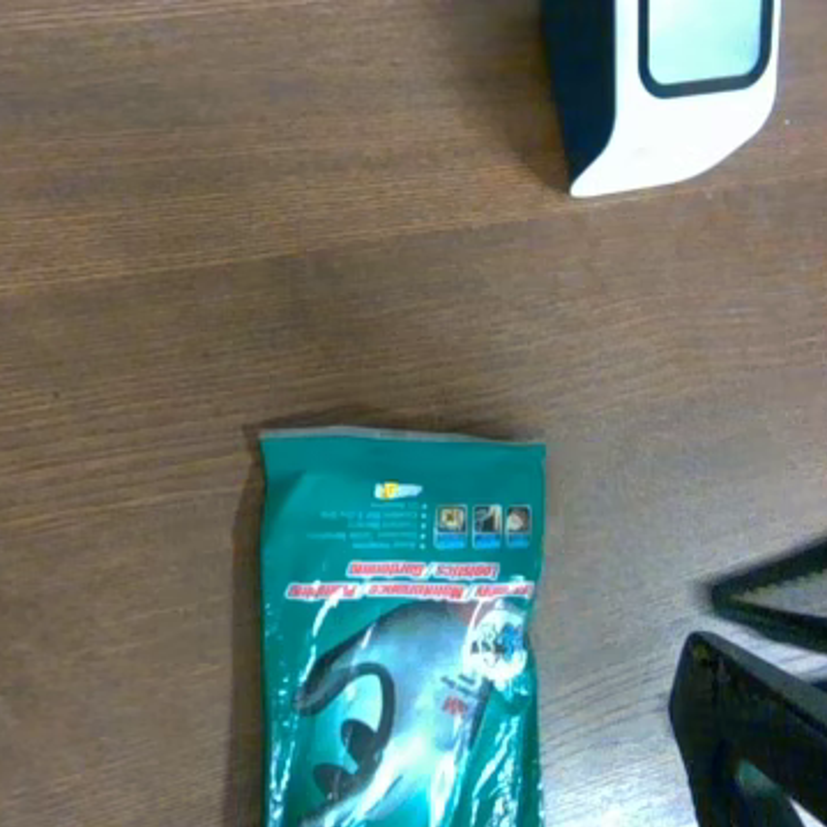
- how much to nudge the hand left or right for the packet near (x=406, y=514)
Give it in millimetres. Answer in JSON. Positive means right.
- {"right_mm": 44}
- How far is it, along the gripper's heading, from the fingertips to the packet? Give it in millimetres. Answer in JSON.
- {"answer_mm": 215}
